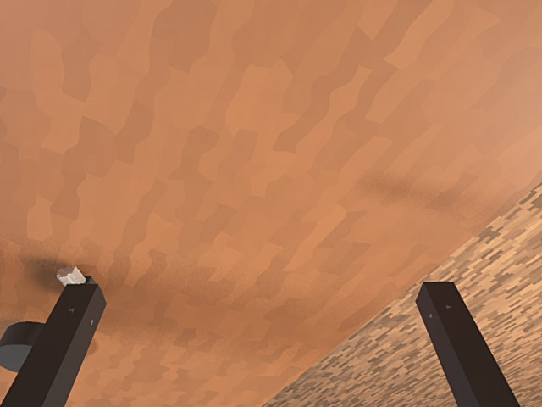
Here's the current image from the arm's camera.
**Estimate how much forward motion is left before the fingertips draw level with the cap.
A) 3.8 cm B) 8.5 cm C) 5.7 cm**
B

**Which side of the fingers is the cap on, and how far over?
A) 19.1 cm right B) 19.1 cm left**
B

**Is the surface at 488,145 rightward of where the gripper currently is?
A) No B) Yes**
B

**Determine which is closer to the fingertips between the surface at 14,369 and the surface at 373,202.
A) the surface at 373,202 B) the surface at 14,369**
A

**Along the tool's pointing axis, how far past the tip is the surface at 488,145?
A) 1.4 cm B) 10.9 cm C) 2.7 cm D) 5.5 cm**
B

